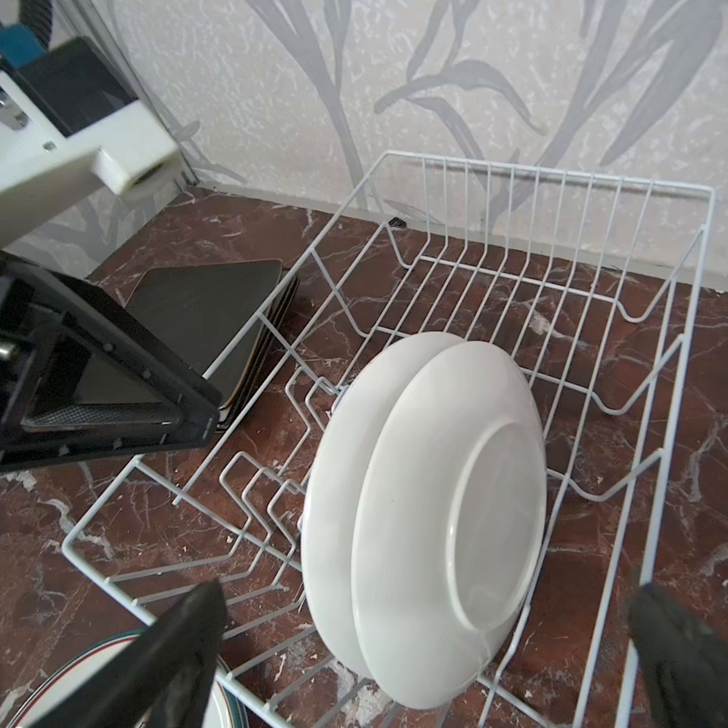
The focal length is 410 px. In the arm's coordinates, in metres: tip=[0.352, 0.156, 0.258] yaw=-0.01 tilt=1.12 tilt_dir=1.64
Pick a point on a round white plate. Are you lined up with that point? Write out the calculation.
Round white plate: pixel (450, 514)
Where the gripper would land if lowered straight down: (466, 655)
Gap right in the image ≈ -0.001 m
Gap up in the image ≈ 0.051 m
Image right, in the arm's axes = (cos(yaw), sin(yaw)) = (cos(-0.01), sin(-0.01)) = (1.000, -0.010)
Image up, in the arm's axes = (-sin(yaw), cos(yaw)) = (0.010, 1.000)
Move = gap right × image right + gap up × image up = -0.001 × (1.000, -0.010) + 0.051 × (0.010, 1.000) = (0.000, 0.051) m
New position = tip + move = (0.352, 0.156) + (0.000, 0.051) = (0.352, 0.207) m
Distance to move = √(0.000² + 0.051²) = 0.051 m
Lined up (within 0.02 m)? 0.051 ≥ 0.02, so no
